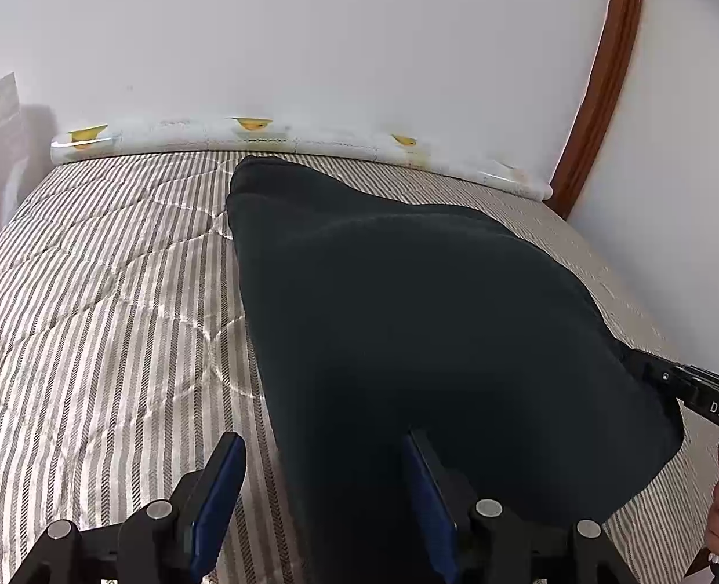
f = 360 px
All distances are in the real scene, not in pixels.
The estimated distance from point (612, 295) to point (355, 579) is 51.8 centimetres.
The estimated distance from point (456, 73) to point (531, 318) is 53.9 centimetres.
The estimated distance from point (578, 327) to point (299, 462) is 18.6 centimetres.
